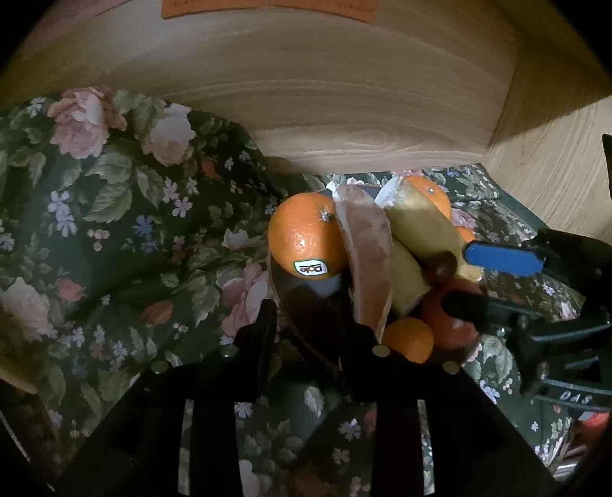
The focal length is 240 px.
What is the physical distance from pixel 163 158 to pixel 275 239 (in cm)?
9.2

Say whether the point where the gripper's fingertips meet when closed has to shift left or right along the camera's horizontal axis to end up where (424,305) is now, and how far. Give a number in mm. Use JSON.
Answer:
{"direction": "right", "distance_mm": 75}

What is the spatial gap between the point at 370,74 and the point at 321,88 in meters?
0.060

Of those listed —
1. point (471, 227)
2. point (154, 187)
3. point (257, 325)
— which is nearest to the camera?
point (257, 325)

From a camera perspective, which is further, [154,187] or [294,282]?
[294,282]

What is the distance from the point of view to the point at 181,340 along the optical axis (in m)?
0.130

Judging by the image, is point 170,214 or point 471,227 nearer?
point 170,214

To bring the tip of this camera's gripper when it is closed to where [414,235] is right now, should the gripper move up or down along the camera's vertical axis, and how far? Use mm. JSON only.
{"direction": "up", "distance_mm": 42}

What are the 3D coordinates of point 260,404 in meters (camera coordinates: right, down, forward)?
(-0.027, 0.093, 0.115)

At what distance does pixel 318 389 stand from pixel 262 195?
0.562 ft

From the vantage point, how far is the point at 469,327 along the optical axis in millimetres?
113

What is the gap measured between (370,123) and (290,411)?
290mm

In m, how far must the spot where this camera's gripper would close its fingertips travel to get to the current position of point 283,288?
0.025

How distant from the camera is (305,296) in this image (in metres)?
0.153

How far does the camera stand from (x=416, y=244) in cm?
14.6

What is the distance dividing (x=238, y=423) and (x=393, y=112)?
33.3 centimetres

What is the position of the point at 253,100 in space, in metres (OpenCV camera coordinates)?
(-0.050, -0.140, 0.191)

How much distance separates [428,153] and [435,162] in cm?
2.6

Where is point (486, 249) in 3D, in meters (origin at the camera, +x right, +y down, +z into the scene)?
(0.114, 0.002, 0.117)

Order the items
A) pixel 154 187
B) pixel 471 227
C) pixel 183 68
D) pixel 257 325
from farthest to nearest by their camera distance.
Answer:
pixel 471 227, pixel 183 68, pixel 154 187, pixel 257 325

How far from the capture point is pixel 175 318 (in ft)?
0.449

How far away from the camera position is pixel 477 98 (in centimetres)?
24.1

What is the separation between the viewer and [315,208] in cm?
14.6

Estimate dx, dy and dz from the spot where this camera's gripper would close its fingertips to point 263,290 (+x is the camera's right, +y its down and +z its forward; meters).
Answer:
(-0.029, -0.004, 0.033)

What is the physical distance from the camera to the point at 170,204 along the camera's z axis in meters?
0.133

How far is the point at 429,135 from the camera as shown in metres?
0.282

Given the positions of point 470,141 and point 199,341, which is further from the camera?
point 470,141
